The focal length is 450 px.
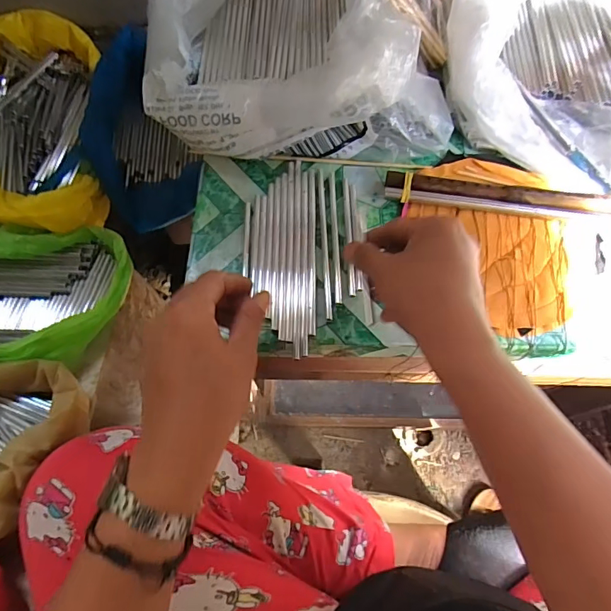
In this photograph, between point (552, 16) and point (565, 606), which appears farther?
point (552, 16)

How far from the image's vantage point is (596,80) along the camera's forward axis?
450mm

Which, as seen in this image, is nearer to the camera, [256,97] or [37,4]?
[256,97]

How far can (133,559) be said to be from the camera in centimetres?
23.8

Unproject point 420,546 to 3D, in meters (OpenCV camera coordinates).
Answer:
(0.117, 0.245, 0.453)

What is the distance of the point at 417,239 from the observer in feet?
0.95

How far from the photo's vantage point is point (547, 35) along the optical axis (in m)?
0.47

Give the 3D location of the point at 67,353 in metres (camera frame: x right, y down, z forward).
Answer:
(-0.264, 0.053, 0.494)

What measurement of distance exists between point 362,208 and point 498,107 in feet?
0.52

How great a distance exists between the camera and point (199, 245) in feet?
1.36

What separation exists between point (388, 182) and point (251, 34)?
23.5 centimetres

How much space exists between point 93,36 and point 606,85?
658mm

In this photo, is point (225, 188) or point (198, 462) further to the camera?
point (225, 188)

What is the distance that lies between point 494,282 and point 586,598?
0.24 m

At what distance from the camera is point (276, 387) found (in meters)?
0.89

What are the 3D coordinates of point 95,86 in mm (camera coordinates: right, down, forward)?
(-272, -283, 576)

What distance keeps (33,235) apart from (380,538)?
0.52 metres

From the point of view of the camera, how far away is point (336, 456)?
2.981ft

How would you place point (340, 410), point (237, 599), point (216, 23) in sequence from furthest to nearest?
point (340, 410), point (216, 23), point (237, 599)

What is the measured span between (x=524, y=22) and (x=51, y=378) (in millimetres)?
623

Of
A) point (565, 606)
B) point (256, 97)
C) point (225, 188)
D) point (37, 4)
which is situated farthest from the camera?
point (37, 4)

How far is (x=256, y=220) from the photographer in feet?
1.38

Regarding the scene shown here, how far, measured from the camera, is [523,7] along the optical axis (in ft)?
1.58
